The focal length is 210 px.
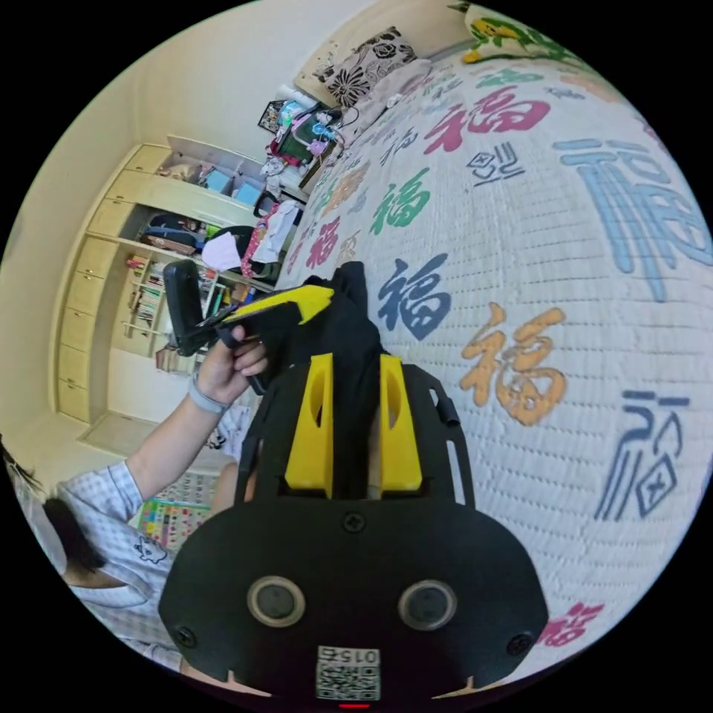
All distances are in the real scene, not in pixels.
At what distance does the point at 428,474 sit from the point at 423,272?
16.1cm

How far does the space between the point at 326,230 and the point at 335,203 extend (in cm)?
10.7

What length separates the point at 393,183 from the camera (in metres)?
0.244

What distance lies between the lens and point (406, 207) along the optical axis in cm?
20.5

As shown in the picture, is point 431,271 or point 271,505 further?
point 431,271

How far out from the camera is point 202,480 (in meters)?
1.431

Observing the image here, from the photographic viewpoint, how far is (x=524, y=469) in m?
0.083

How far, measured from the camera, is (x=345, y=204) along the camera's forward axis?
1.243 feet

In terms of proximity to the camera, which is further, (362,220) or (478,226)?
(362,220)

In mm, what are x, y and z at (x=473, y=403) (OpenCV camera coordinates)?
(71, 25, 116)

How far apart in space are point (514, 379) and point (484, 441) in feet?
0.130

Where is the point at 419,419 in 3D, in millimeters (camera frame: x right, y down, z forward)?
(24, 23, 80)

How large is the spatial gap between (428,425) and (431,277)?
0.132 m

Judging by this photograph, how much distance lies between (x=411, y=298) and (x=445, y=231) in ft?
0.234

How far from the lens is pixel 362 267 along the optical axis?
0.785 feet

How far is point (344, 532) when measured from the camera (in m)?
0.042

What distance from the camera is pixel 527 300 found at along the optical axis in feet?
0.325

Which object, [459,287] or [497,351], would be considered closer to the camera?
[497,351]

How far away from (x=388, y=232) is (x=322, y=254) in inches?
8.53

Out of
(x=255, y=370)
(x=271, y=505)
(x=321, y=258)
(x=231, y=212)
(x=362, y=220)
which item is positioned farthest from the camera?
(x=231, y=212)

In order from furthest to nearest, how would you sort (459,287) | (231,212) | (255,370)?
(231,212) → (255,370) → (459,287)

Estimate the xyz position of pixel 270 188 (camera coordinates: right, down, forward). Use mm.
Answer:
(-690, -1364, 1228)

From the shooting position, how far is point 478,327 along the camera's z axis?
0.123 m
